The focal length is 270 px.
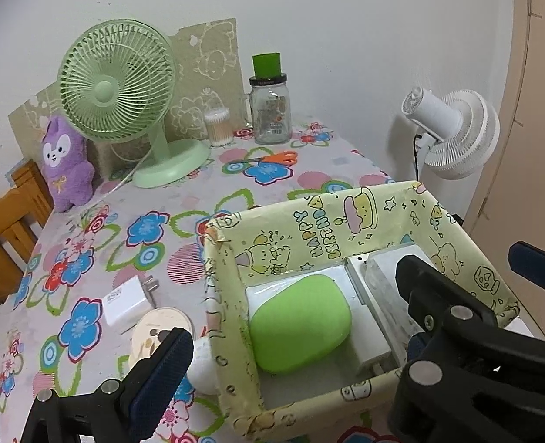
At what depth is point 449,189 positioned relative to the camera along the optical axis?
107.2 cm

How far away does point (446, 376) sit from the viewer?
0.124 ft

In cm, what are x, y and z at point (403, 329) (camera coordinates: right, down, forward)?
(9.9, 8.1, 17.4)

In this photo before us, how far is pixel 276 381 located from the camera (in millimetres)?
193

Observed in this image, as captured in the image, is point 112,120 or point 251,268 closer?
point 251,268

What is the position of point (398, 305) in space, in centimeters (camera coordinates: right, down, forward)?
(9.3, 6.1, 17.7)

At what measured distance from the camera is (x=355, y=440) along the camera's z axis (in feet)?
0.485

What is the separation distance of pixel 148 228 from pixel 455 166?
2.322 feet

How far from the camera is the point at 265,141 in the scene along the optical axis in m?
0.532

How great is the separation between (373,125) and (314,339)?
73.1 cm

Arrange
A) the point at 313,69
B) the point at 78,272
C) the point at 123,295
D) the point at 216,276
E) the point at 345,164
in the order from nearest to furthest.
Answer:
the point at 216,276 < the point at 123,295 < the point at 78,272 < the point at 345,164 < the point at 313,69

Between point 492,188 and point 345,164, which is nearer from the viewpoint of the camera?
point 345,164

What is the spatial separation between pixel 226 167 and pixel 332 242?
30.5 centimetres

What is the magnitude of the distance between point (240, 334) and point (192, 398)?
94mm

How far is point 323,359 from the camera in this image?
0.656 ft

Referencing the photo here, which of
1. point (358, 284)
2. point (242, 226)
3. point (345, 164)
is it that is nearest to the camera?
point (242, 226)

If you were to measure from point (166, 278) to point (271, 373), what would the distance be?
0.180 meters

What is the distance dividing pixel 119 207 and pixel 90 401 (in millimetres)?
461

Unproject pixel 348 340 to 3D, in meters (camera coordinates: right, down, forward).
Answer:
(0.056, 0.089, 0.180)

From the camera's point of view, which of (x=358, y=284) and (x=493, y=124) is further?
(x=493, y=124)

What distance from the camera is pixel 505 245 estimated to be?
0.909m

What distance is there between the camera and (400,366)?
0.534 ft

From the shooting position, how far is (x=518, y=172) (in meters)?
0.754
